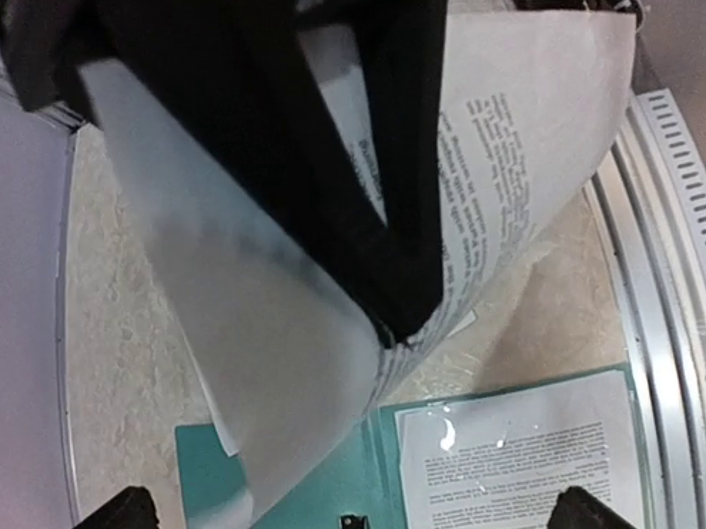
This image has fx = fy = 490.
If I'm looking through this camera, how far away is pixel column 566, row 270?
A: 0.267 m
B: 0.409 m

B

Looking at this photo, what's the depth of pixel column 653, row 217?
A: 0.773 m
B: 3.087 m
C: 0.387 m
D: 1.544 m

C

Say the depth of pixel column 234, row 134.
A: 0.133 m
B: 0.014 m
C: 0.063 m
D: 0.030 m

C

At what distance from the camera does pixel column 495, row 123 appear?
A: 0.179 m
B: 0.428 m
C: 0.277 m
D: 0.116 m

D

Between pixel column 59, row 72 and pixel column 561, row 311, what's closest to the camera?
A: pixel column 561, row 311
B: pixel column 59, row 72

B

distance pixel column 566, row 270 and pixel column 59, row 72
A: 0.282 m
B: 0.421 m

B

Give the depth of pixel column 531, row 360 relative to the camera.
A: 0.600 m
B: 0.403 m

B

How far apart, point to point, are pixel column 234, row 134 and pixel column 531, row 360?
A: 0.212 m
B: 0.395 m

B

